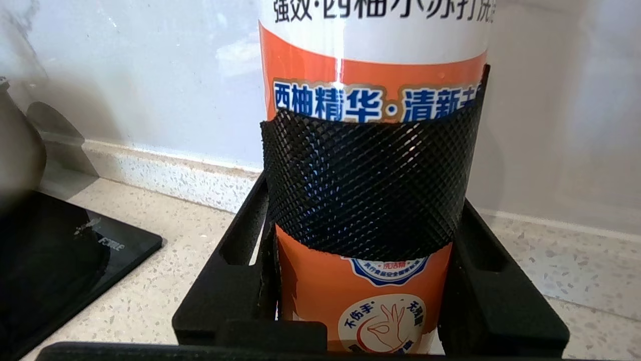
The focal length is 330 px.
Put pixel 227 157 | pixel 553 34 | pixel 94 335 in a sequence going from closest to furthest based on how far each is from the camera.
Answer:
pixel 553 34
pixel 94 335
pixel 227 157

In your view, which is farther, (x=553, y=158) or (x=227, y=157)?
(x=227, y=157)

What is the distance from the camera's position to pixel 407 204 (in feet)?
0.254

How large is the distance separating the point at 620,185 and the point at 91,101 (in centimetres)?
46.2

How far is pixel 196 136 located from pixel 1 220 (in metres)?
0.220

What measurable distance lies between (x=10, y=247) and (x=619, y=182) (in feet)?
1.467

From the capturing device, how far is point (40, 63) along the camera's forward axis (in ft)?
1.207

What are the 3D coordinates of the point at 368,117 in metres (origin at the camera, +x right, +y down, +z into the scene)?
(0.010, -0.014, 0.070)

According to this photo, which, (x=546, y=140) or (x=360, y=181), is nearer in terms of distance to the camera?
(x=360, y=181)

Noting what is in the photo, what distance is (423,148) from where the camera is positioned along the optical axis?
0.239 feet

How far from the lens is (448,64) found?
68mm

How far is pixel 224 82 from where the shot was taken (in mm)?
262

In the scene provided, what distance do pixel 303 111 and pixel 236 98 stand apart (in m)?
0.207

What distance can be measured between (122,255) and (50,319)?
6.0 centimetres

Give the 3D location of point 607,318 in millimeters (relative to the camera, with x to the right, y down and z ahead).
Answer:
(151, 71, 169)

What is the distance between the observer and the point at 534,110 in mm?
169

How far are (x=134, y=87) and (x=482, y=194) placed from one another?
318 millimetres

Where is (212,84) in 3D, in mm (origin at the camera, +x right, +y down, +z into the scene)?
(-90, -83, 270)

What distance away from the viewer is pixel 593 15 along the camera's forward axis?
0.139 meters

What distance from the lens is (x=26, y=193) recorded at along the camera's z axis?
35.1 cm

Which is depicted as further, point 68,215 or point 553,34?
point 68,215

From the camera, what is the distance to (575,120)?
0.162 meters

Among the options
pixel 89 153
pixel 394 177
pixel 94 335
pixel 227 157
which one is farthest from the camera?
pixel 89 153
